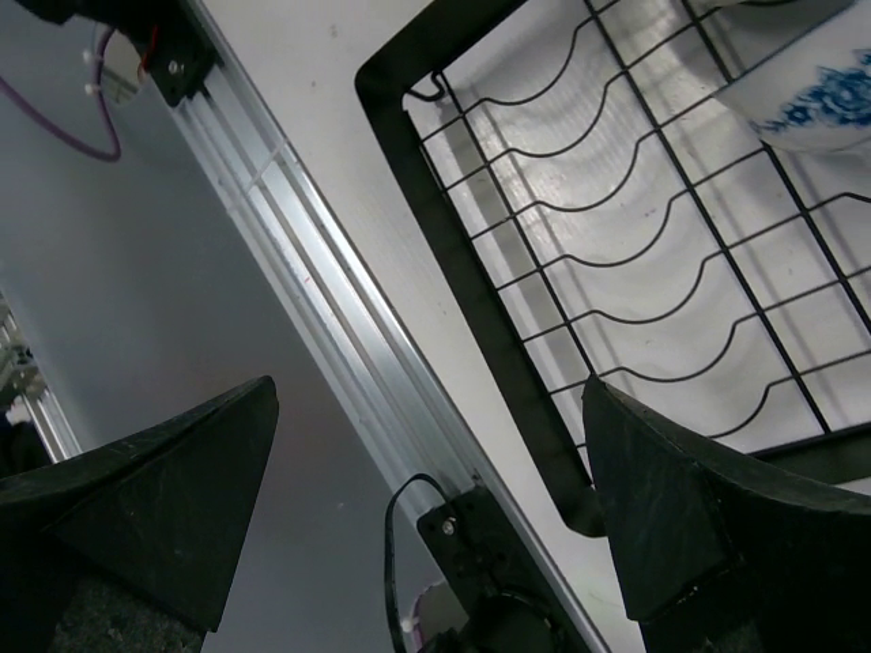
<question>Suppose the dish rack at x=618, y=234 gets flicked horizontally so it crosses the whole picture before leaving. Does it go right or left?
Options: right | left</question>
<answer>left</answer>
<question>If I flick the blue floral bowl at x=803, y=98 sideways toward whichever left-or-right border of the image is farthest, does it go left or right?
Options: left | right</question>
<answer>left</answer>
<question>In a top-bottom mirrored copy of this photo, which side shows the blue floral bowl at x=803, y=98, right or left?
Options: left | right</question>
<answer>right</answer>
